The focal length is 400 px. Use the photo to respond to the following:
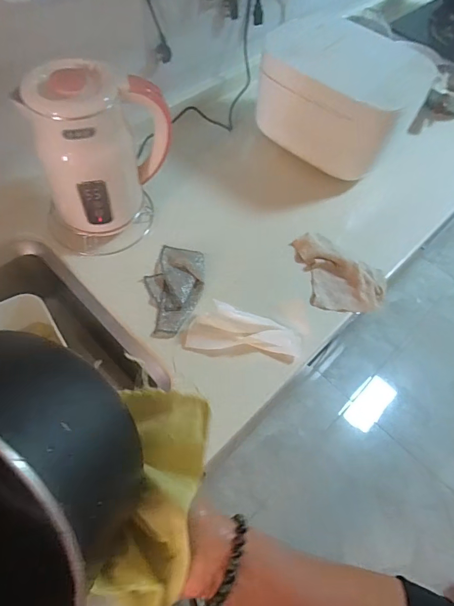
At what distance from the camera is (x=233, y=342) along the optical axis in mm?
632

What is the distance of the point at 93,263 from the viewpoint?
704mm

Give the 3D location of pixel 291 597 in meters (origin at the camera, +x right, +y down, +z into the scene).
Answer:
(0.049, 0.222, 0.299)

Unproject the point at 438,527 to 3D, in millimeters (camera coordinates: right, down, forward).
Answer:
(693, 738, 1301)

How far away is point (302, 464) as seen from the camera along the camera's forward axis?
137.6 centimetres

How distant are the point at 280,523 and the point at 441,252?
1425 millimetres

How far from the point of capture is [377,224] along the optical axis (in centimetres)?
99.9

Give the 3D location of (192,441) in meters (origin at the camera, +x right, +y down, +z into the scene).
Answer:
(-0.027, 0.107, 0.307)

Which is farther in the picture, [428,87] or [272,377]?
[428,87]

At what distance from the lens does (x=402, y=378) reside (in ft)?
5.265

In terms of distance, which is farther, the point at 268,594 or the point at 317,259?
the point at 317,259

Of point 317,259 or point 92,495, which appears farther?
point 317,259

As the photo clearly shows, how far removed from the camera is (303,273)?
0.738m

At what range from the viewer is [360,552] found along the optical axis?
1274 millimetres

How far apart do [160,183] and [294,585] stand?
0.679 m

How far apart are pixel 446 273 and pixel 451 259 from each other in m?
0.075

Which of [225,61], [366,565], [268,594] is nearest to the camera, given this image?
[268,594]

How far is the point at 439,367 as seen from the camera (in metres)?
1.646

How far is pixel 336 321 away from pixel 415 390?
113.8 centimetres

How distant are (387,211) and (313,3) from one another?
25.02 inches

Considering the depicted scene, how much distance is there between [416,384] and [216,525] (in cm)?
154.3

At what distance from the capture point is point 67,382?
278mm

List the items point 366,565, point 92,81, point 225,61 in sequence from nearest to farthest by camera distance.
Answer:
1. point 92,81
2. point 225,61
3. point 366,565
